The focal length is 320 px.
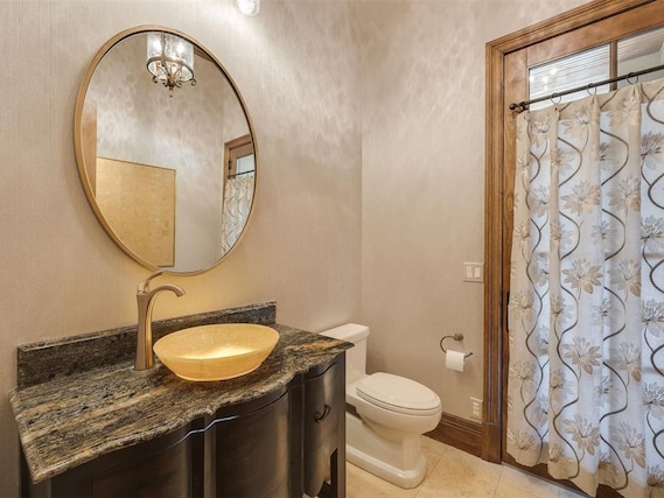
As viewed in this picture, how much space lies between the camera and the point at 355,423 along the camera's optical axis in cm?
186

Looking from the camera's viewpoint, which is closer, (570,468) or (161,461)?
(161,461)

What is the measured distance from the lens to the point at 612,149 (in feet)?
4.97

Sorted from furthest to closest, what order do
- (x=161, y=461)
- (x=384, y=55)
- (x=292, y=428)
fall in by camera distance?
(x=384, y=55), (x=292, y=428), (x=161, y=461)

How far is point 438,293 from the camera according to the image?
2.07 metres

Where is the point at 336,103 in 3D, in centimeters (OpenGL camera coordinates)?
(3, 98, -216)

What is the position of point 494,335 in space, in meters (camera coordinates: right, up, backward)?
(0.91, -0.49, -1.85)

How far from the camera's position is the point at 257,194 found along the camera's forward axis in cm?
167

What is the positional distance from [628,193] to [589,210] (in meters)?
0.14

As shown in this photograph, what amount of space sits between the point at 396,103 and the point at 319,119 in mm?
601

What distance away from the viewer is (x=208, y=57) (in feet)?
4.67

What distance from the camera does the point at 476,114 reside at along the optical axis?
75.8 inches

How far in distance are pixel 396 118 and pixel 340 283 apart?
1208 millimetres

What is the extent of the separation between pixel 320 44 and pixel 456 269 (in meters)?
1.65

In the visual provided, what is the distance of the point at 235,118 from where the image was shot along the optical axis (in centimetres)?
154

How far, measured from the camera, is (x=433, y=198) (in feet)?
6.84

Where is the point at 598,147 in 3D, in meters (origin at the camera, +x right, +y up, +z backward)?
(1.21, 0.46, -1.51)

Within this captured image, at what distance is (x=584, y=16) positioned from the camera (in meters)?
1.62

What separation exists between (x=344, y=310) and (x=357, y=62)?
5.92 feet

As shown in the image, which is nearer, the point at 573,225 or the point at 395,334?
the point at 573,225

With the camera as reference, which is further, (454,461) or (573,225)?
(454,461)

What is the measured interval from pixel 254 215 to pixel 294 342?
27.0 inches

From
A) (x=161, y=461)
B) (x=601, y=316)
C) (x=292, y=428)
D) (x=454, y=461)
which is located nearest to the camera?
(x=161, y=461)
